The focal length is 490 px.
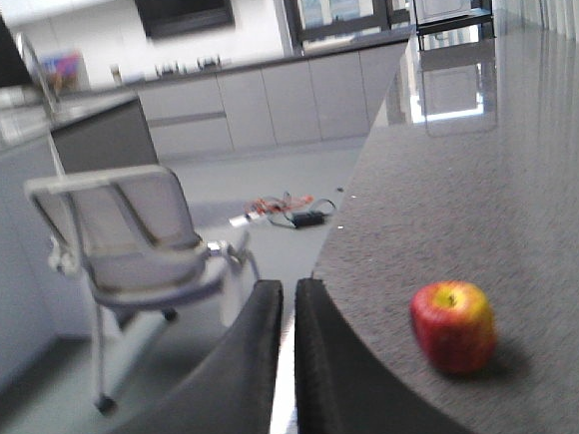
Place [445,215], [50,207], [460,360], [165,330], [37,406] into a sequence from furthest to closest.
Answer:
[165,330] > [37,406] > [50,207] > [445,215] > [460,360]

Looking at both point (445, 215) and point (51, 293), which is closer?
point (445, 215)

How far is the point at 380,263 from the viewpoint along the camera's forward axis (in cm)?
62.9

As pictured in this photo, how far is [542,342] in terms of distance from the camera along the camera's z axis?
0.444 meters

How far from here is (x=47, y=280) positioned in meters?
2.088

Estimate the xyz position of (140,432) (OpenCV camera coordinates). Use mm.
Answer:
(-20, 29, 68)

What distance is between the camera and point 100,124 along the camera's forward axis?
2.017 metres

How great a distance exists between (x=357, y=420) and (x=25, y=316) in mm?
2297

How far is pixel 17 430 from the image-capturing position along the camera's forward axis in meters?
1.713

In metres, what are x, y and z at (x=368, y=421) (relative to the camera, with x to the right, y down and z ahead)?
(0.011, 0.028, 0.069)

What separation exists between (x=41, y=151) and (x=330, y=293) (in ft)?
5.181

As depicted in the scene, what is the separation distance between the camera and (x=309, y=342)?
0.093 metres

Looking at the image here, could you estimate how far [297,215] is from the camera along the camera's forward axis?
2.819 metres

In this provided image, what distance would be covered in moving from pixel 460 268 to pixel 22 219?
73.72 inches

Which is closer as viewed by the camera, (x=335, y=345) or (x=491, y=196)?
(x=335, y=345)

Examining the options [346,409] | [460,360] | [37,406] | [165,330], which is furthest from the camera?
[165,330]

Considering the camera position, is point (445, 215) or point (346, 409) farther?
point (445, 215)

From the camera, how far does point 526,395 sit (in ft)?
1.296

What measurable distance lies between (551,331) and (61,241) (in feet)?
4.431

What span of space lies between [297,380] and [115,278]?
4.864 ft

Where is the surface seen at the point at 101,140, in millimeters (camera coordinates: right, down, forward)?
(-776, -318, 2023)

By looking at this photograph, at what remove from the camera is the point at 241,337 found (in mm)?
96

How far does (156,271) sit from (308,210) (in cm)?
167.7
